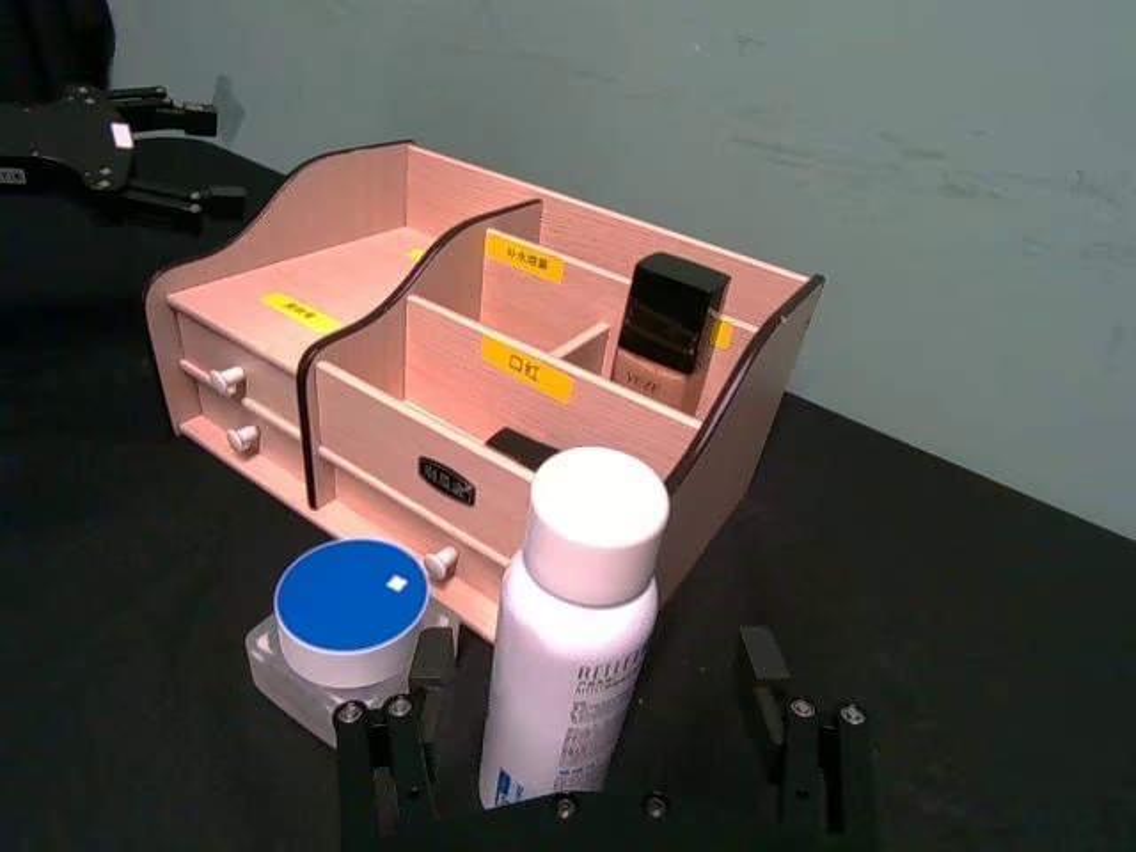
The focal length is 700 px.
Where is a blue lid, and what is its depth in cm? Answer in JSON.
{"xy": [348, 595], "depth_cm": 24.8}
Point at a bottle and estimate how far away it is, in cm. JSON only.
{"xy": [577, 586], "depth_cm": 17.0}
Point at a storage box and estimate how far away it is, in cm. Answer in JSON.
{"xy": [419, 302], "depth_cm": 33.5}
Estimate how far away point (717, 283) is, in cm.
29.2
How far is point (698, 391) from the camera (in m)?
0.326
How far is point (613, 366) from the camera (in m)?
0.325
